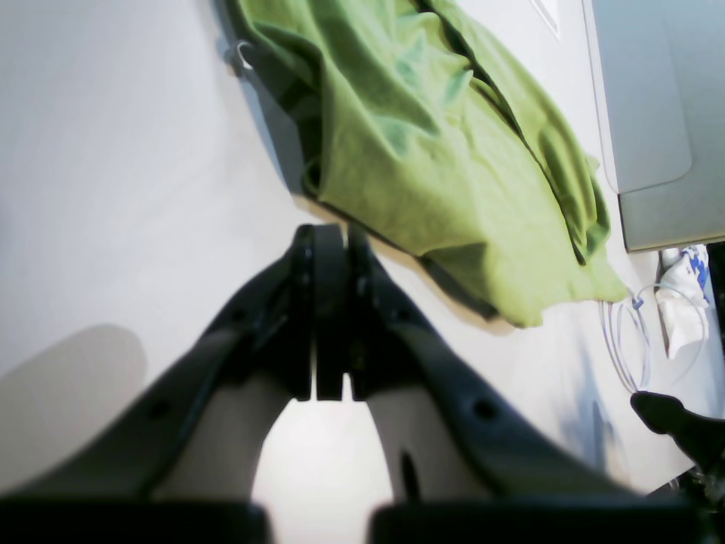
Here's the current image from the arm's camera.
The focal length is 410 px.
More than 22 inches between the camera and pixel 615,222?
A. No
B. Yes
B
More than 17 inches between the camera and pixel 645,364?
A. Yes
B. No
A
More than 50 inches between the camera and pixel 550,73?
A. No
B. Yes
A
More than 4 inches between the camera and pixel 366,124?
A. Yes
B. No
A
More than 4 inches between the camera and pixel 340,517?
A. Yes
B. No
A
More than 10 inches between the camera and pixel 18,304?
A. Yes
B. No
B
